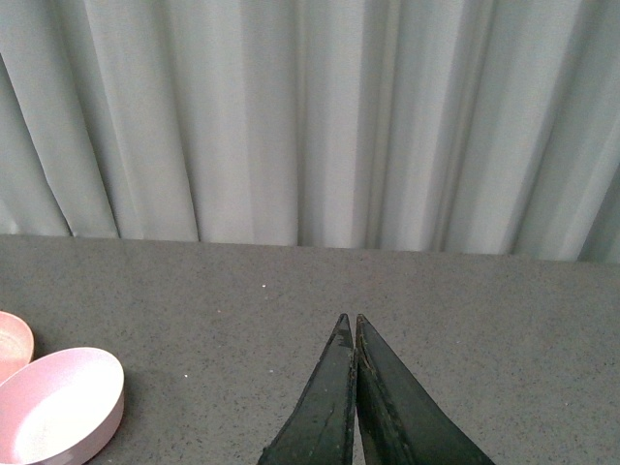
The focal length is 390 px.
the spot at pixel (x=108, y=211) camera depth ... 25.9 inches.
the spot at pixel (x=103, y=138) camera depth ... 23.2 inches.
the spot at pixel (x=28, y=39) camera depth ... 19.6 inches.
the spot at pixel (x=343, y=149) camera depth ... 23.4 inches.
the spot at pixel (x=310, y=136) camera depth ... 23.6 inches.
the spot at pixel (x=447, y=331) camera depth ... 19.6 inches.
